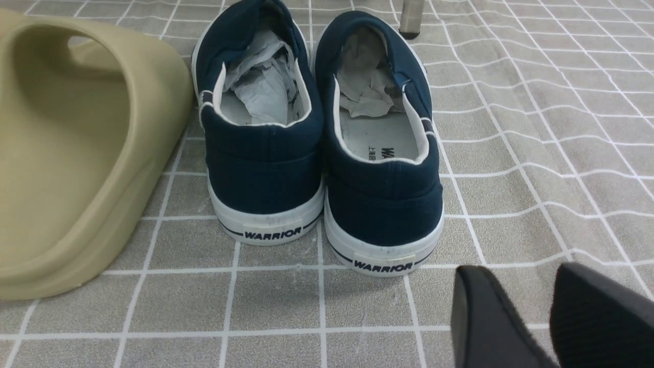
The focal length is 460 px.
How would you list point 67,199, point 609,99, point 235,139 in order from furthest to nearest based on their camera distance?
point 609,99 > point 67,199 > point 235,139

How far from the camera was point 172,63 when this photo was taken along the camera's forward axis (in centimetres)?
32.5

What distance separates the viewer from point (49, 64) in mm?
336

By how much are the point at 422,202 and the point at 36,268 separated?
0.634 ft

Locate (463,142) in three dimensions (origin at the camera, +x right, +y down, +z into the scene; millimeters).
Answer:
(99, -39, 363)

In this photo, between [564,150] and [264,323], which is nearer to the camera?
[264,323]

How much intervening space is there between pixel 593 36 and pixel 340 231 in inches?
16.80

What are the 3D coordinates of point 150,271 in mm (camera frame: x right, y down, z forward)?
(-107, 45, 267)

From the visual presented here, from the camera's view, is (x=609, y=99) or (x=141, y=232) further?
(x=609, y=99)

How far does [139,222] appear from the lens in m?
0.293

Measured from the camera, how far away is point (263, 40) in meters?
0.311

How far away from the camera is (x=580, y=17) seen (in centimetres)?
54.9

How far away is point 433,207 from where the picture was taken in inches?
9.41

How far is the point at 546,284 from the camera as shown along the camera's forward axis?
26.6 centimetres

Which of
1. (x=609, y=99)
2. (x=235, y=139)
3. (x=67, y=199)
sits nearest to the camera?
(x=235, y=139)

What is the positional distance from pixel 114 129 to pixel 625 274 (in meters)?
0.352

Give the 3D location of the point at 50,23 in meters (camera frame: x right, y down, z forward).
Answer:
(-0.168, -0.100, 0.273)

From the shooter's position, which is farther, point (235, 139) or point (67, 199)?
point (67, 199)

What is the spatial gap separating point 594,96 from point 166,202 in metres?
0.374

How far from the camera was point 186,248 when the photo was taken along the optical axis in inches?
11.00

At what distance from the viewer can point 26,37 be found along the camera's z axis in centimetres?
29.4

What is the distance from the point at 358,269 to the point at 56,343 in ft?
0.521

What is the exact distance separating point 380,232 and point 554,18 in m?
0.443
